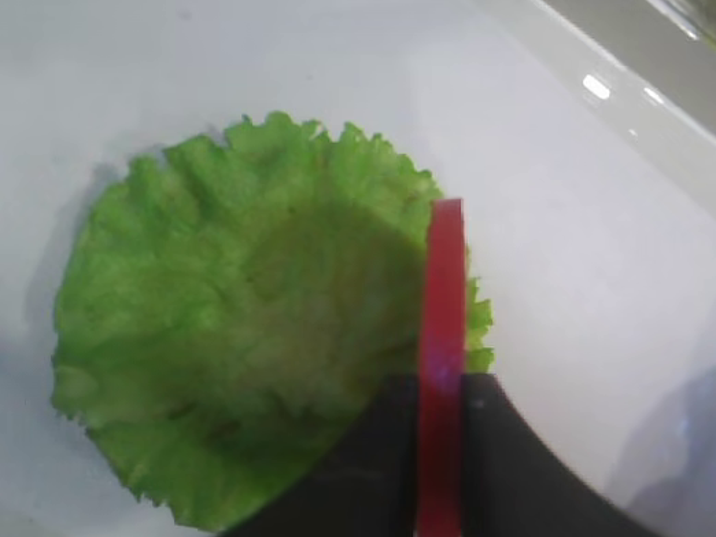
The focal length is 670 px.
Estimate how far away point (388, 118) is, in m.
0.206
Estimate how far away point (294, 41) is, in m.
0.196
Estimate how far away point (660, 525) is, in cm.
24.3
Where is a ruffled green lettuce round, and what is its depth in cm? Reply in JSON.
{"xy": [239, 301], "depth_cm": 17.8}
